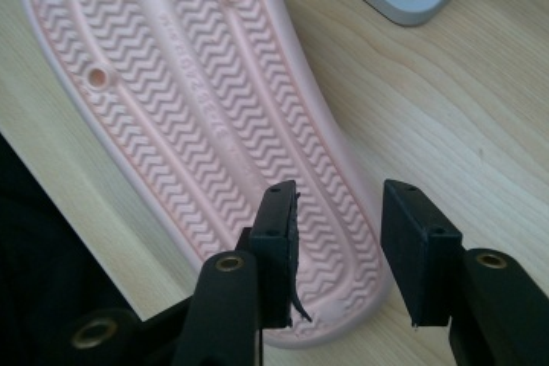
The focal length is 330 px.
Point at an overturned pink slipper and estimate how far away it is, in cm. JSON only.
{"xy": [211, 153], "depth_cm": 14.9}
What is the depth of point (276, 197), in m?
0.093
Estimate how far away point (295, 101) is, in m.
0.149
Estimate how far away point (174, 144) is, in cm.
14.7
